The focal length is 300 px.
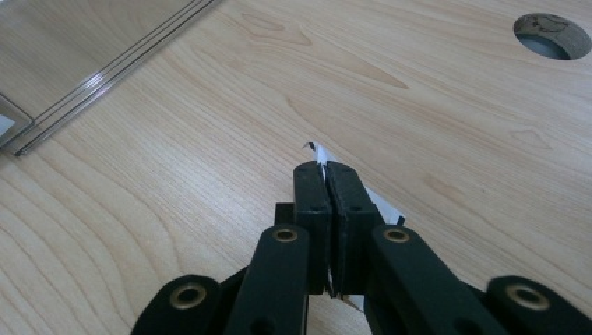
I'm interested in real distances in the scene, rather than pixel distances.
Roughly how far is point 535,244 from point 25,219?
0.247 m

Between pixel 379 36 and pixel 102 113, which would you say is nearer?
pixel 102 113

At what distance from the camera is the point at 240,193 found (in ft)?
0.511

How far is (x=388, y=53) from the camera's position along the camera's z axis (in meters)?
0.204

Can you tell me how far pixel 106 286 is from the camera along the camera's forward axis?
0.441ft

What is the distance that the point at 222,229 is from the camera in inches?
5.77

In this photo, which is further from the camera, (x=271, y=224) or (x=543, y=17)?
(x=543, y=17)

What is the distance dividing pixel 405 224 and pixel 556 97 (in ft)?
0.435

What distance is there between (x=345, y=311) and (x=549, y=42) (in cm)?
24.6

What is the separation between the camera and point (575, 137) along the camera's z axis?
0.557 feet

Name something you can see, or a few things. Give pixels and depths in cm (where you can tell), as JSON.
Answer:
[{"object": "thin white packet", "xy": [316, 151]}, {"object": "wooden table", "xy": [210, 173], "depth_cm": 16.1}]

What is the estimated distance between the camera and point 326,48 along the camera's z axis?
0.208 meters

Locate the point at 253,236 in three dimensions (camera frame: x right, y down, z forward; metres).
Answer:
(-0.020, 0.033, 0.145)

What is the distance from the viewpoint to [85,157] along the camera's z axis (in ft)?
0.549

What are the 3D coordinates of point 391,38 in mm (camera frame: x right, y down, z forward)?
(67, -90, 211)

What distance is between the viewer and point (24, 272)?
0.452 feet

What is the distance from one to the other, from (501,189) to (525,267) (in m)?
0.039

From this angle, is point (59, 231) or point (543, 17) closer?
point (59, 231)
